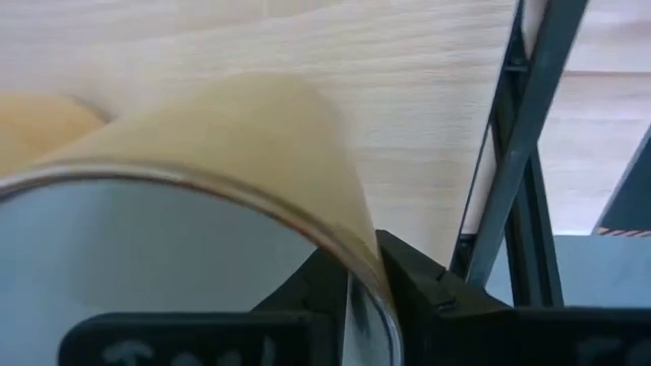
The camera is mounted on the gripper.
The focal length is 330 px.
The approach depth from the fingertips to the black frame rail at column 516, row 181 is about 0.04 metres.
